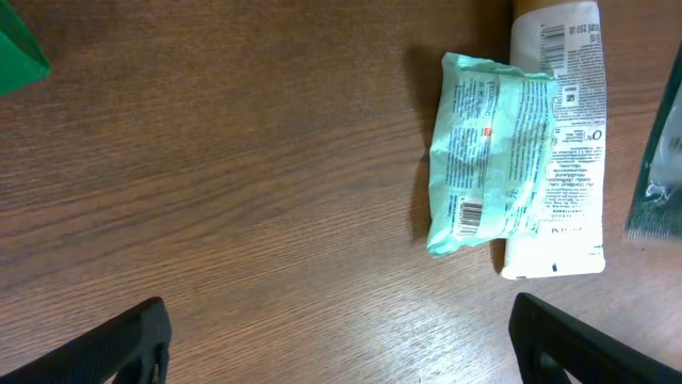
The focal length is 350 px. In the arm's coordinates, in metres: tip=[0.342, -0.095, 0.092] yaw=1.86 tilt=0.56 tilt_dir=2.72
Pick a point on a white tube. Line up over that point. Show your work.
White tube: pixel (559, 127)
Going straight down, the gripper lands at: (268, 245)
Gap right in the picture ~ 0.184 m
Gap up in the picture ~ 0.071 m
Picture right, in the arm's axes = (cos(yaw), sin(yaw)) = (cos(1.86), sin(1.86)) = (-0.285, 0.958)
Picture up, in the arm's axes = (-sin(yaw), cos(yaw)) = (-0.958, -0.285)
Move = gap right * picture right + gap up * picture up = 0.184 * (-0.285, 0.958) + 0.071 * (-0.958, -0.285) = (-0.120, 0.156) m
New position = tip + move = (0.342, -0.095) + (-0.120, 0.156) = (0.222, 0.061) m
Distance to move = sqrt((-0.120)**2 + 0.156**2) = 0.197 m
Lined up to begin with (within 0.02 m)? 0.197 >= 0.02, so no
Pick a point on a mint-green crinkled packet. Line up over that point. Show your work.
Mint-green crinkled packet: pixel (490, 160)
Going straight down, the gripper lands at: (268, 245)
Gap right in the picture ~ 0.131 m
Gap up in the picture ~ 0.049 m
Picture right, in the arm's axes = (cos(yaw), sin(yaw)) = (cos(1.86), sin(1.86)) = (-0.285, 0.958)
Picture up, in the arm's axes = (-sin(yaw), cos(yaw)) = (-0.958, -0.285)
Move = gap right * picture right + gap up * picture up = 0.131 * (-0.285, 0.958) + 0.049 * (-0.958, -0.285) = (-0.084, 0.112) m
New position = tip + move = (0.342, -0.095) + (-0.084, 0.112) = (0.258, 0.017) m
Distance to move = sqrt((-0.084)**2 + 0.112**2) = 0.140 m
Lined up to begin with (within 0.02 m)? 0.140 >= 0.02, so no
